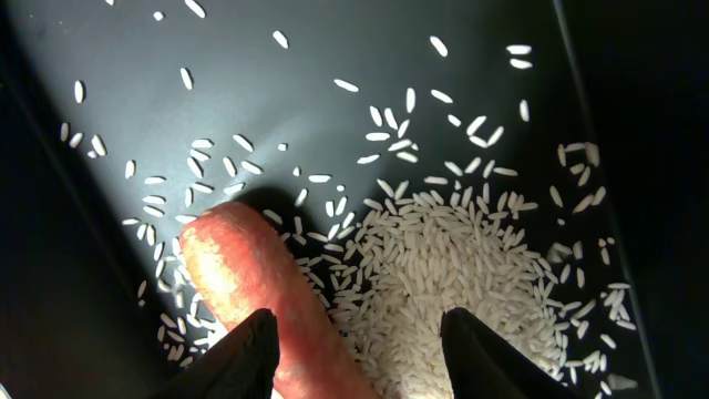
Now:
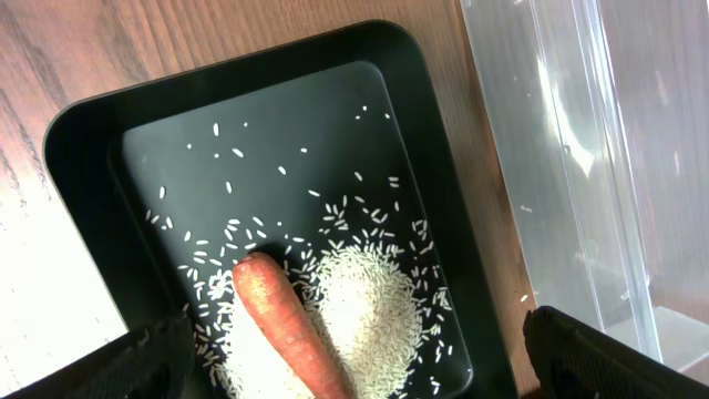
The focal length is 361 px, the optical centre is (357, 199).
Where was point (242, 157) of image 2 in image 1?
[203, 18]
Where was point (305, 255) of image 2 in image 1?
[333, 209]
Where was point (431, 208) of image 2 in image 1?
[608, 114]
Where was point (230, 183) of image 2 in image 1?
[188, 69]
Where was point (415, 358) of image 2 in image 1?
out of view
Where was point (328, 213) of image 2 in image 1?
[376, 126]
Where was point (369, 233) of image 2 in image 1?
[462, 168]
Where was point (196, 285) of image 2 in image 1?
[156, 253]
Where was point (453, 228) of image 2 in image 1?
[673, 156]
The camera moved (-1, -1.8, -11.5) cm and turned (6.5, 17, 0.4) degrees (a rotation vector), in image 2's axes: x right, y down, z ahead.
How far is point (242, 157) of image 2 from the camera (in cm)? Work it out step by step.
In image 1: (203, 18)
Lens distortion: small
With the camera's turn undone = (203, 18) rotated by (-6.5, -17, -0.4) degrees = (66, 39)
Parallax in x = 66 - 242 = -176 px
Pixels from centre = 66 - 357 = -291 px
Depth = (focal length * move right - pixels from centre * move ahead) / parallax = (361 * (-1) - (-291) * (-11.5)) / (-176) = (-361 - 3346.5) / (-176) = -3707.5 / (-176) = 21.1 cm
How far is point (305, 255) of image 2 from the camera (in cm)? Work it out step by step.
In image 1: (333, 209)
Lens distortion: small
With the camera's turn undone = (333, 209) rotated by (-6.5, -17, -0.4) degrees = (219, 253)
Parallax in x = 219 - 305 = -86 px
Pixels from centre = 219 - 357 = -138 px
Depth = (focal length * move right - pixels from centre * move ahead) / parallax = (361 * (-1) - (-138) * (-11.5)) / (-86) = (-361 - 1587) / (-86) = -1948 / (-86) = 22.7 cm
